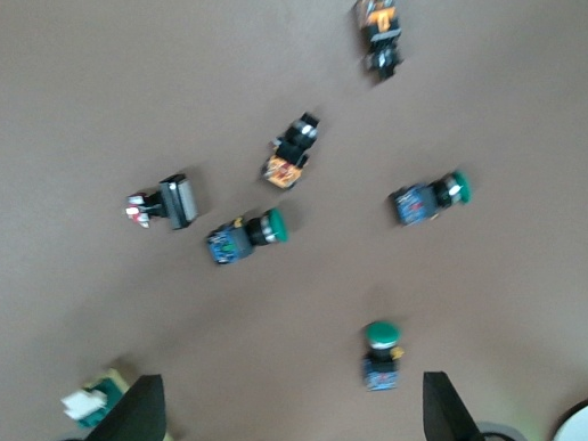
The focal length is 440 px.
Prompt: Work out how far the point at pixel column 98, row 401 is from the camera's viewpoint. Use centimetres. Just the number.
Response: 47.3

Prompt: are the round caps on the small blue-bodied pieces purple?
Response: No, the round caps on those pieces are green.

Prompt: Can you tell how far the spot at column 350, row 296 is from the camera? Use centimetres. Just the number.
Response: 51.2

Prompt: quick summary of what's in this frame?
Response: Several small multicoloured pieces lie scattered on a plain grey-brown surface, with two dark gripper fingers at the bottom edge.

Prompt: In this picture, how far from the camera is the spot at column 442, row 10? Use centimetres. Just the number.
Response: 43.3

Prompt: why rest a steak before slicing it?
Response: Resting helps the meat hold on to more of its juices when it's cut.

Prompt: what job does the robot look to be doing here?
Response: Probably picking up small scattered parts

